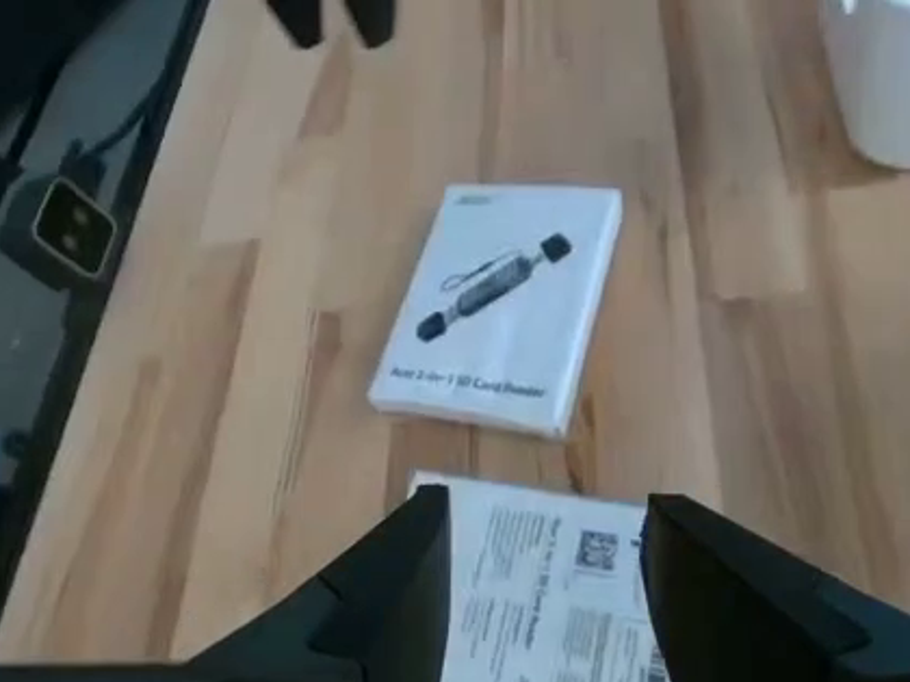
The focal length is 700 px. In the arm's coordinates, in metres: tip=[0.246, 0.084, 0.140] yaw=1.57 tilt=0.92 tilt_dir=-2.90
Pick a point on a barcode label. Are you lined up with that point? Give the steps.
Barcode label: at (553, 618)
Where the gripper would land if lowered straight down: (657, 660)
Offset right in the picture ≈ -0.031 m
Offset up in the picture ≈ 0.013 m
Picture right, in the arm's axes = (cos(yaw), sin(yaw)) = (cos(1.57), sin(1.57)) = (0.001, 1.000)
Picture up, in the arm's axes = (-sin(yaw), cos(yaw)) = (-1.000, 0.001)
Move = offset right * picture right + offset up * picture up = -0.031 * (0.001, 1.000) + 0.013 * (-1.000, 0.001) = (-0.013, -0.031) m
Target = tip + move = (0.246, 0.084) + (-0.013, -0.031) = (0.233, 0.053) m
Length of the move = sqrt((-0.013)^2 + (-0.031)^2) = 0.034 m
Lined up (within 0.02 m)? 0.034 >= 0.02, so no
